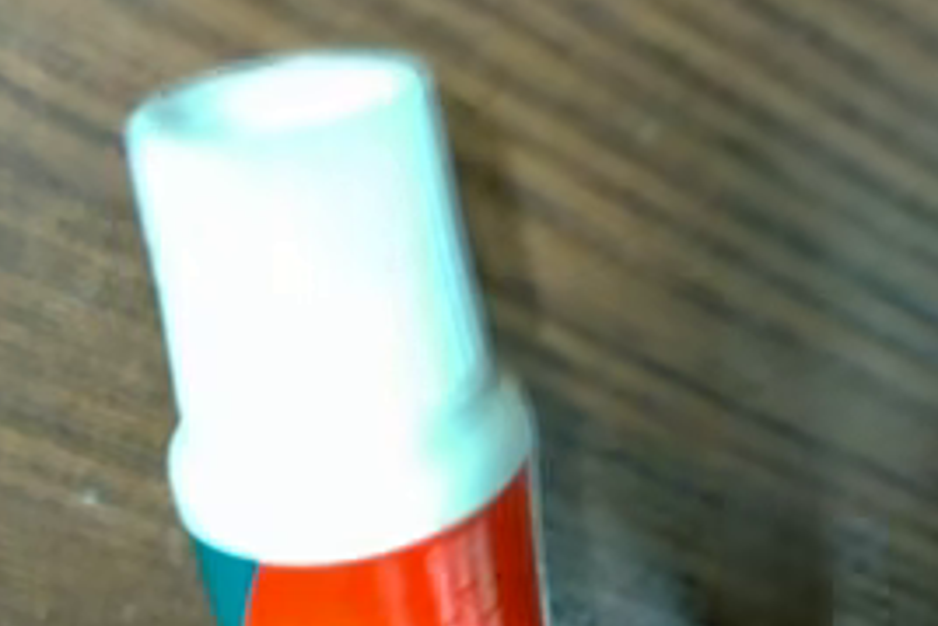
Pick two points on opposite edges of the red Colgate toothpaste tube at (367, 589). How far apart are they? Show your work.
Actual size: about 2.0 cm
Opposite edges: (215, 610), (537, 566)
Size in pixels = sqrt((537 - 215)^2 + (610 - 566)^2) = 325 px
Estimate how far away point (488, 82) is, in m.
0.072
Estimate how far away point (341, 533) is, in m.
0.062
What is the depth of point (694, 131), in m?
0.075
